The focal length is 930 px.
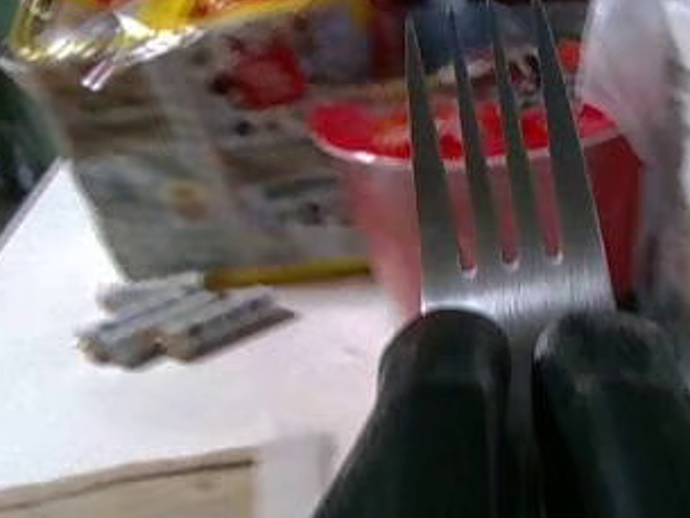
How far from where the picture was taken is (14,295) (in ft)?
1.453

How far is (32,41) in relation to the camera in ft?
1.239

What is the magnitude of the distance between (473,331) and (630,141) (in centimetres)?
19.5

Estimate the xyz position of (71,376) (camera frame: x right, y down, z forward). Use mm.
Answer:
(-105, 46, 367)

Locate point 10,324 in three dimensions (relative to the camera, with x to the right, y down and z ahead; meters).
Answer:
(-0.145, 0.029, 0.417)

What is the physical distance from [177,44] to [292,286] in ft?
0.356

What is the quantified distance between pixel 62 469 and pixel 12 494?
0.055 feet

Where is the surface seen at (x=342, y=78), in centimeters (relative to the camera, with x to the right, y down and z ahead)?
(0.0, -6.9, 35.0)

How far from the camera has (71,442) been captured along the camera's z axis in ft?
1.080

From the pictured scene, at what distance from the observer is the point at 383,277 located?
1.088 ft

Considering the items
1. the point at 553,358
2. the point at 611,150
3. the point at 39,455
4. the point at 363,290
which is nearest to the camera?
the point at 553,358

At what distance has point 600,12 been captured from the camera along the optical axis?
25.1 cm

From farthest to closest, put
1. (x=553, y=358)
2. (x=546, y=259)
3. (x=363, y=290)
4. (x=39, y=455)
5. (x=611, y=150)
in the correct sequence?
(x=363, y=290)
(x=39, y=455)
(x=611, y=150)
(x=546, y=259)
(x=553, y=358)

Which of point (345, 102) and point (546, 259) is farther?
point (345, 102)

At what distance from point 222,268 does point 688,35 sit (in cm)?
22.5

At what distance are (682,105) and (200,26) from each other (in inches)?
7.35

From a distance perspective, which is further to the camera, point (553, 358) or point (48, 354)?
point (48, 354)

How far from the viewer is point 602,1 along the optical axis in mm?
250

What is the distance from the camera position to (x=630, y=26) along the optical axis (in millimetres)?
247

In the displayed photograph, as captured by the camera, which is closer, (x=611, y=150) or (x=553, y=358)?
(x=553, y=358)

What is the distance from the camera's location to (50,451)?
32.6 cm

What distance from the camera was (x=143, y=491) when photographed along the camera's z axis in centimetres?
29.3

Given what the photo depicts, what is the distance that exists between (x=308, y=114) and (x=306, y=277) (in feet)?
0.242
